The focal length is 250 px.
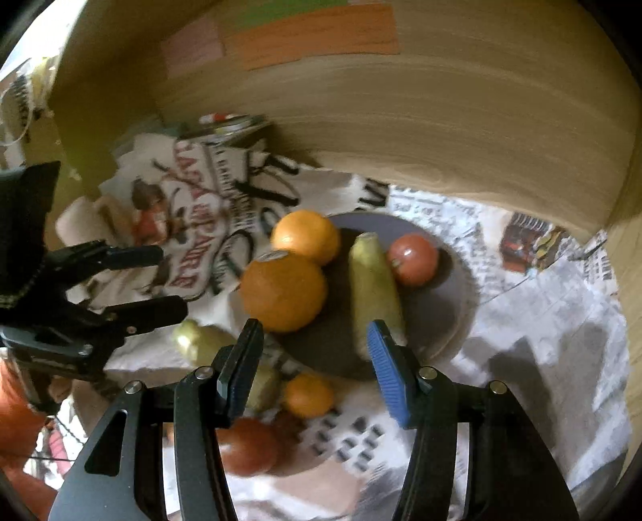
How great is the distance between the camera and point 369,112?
24.6 centimetres

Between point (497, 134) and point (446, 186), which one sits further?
point (446, 186)

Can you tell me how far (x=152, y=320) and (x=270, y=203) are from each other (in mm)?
231

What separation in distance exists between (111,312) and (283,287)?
4.51 inches

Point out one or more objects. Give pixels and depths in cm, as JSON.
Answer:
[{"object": "wooden wall", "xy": [401, 132], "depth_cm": 24.6}, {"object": "dark grey plate", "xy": [454, 304], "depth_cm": 18.9}, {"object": "long green-yellow fruit", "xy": [375, 284], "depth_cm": 18.5}, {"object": "red tomato", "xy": [413, 258], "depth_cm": 19.8}]

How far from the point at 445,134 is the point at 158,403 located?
12.58 inches

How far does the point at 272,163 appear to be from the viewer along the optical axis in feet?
0.866

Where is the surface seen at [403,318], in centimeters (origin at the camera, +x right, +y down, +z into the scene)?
(7.7, 4.5, 20.1)

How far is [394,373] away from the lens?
0.257ft

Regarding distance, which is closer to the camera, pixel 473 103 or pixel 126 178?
pixel 473 103

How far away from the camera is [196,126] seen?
351 mm

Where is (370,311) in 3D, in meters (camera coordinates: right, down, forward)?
(0.040, 0.032, 0.169)

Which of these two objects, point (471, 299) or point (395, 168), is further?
point (395, 168)

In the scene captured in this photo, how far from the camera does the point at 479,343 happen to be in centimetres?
17.2

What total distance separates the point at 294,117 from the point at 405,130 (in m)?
0.147

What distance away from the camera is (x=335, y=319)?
210 mm

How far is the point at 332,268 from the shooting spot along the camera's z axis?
250 millimetres

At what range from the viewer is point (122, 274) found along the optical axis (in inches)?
11.72
